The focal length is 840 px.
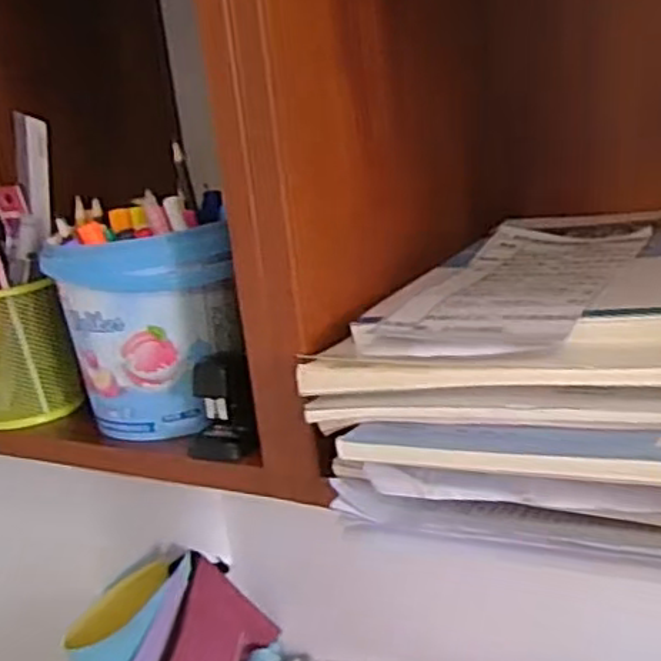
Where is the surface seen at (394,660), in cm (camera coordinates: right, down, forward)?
(7.5, 38.6, 96.5)

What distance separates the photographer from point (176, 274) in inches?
20.09

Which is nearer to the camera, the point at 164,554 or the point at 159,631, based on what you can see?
the point at 159,631

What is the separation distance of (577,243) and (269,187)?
0.702 feet

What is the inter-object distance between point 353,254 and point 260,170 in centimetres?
8.9

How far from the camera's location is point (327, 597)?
96.5 centimetres

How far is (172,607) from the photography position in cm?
77.6

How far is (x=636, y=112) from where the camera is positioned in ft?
1.932

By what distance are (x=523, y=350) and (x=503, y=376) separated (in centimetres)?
1.4

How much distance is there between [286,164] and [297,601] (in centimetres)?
67.5

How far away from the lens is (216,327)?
20.85 inches

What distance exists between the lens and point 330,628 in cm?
96.6

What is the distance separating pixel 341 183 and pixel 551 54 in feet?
0.753

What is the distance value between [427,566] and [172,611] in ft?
1.090

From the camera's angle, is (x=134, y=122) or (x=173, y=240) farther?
(x=134, y=122)

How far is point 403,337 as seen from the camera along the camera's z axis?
1.297ft

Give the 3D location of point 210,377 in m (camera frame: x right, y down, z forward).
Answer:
(-0.070, 0.028, 0.487)

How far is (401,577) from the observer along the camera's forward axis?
3.197 ft

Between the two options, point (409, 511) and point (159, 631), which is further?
point (159, 631)

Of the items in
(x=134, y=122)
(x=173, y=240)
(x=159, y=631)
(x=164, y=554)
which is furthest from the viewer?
(x=164, y=554)

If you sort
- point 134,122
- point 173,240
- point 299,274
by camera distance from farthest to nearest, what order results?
point 134,122
point 173,240
point 299,274

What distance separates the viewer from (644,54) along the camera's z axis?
580 mm

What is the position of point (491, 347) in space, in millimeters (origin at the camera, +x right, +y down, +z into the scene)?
(71, 8, 374)
